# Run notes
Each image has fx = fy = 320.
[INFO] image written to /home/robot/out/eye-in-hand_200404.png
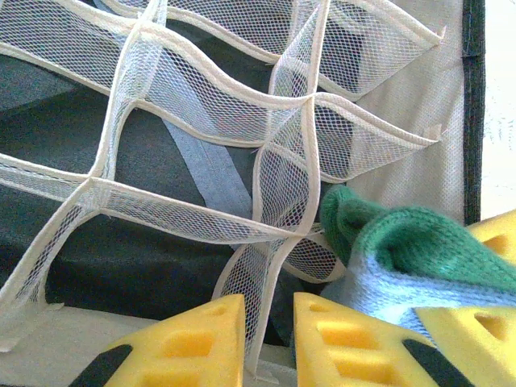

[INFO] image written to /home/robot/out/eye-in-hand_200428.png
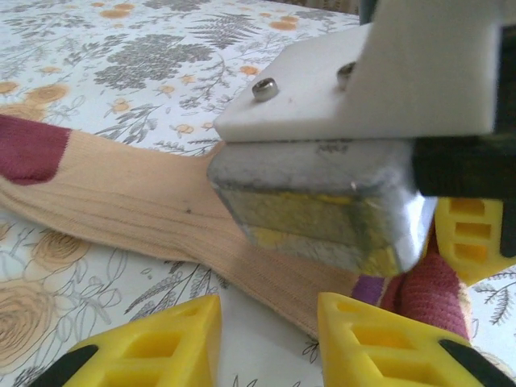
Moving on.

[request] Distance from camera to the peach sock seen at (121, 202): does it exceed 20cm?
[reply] No
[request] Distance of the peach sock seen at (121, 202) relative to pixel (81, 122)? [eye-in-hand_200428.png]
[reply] The distance is about 11.0cm.
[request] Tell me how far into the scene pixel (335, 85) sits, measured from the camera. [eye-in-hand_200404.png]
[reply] Approximately 21.3cm.
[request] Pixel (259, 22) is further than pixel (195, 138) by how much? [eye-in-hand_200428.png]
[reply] Pixel (259, 22) sits 22.7cm further back.
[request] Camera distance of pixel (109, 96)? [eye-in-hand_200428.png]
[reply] Looks like 26.9cm.
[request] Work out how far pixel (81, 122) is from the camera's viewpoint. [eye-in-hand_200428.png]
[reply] Around 23.8cm.
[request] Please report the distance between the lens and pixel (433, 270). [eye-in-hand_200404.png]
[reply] 7.1cm from the camera.
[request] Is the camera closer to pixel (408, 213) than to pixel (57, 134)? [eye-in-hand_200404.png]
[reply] Yes
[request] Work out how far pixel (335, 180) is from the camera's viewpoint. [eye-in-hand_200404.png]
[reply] The camera is 21.1cm from pixel (335, 180).
